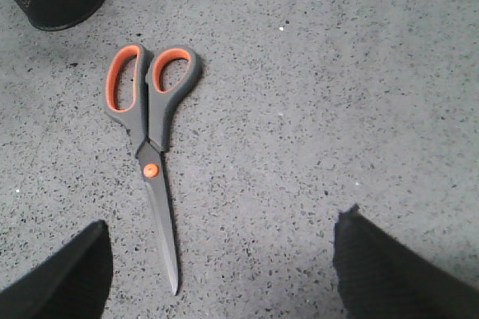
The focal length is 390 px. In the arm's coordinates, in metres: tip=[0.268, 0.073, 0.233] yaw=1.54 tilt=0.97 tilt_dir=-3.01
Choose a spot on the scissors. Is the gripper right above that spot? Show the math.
Scissors: at (146, 119)
Spot straight below the gripper: (276, 315)
Gap right in the picture ~ -0.080 m
Gap up in the picture ~ 0.135 m
Picture right, in the arm's axes = (cos(yaw), sin(yaw)) = (cos(1.54), sin(1.54)) = (0.031, 1.000)
Picture up, in the arm's axes = (-sin(yaw), cos(yaw)) = (-1.000, 0.031)
Move = gap right * picture right + gap up * picture up = -0.080 * (0.031, 1.000) + 0.135 * (-1.000, 0.031) = (-0.137, -0.076) m
Goal = tip + move = (0.268, 0.073) + (-0.137, -0.076) = (0.131, -0.003) m
Length of the move = sqrt((-0.137)**2 + (-0.076)**2) = 0.157 m
Lined up (within 0.02 m)? 0.157 >= 0.02, so no
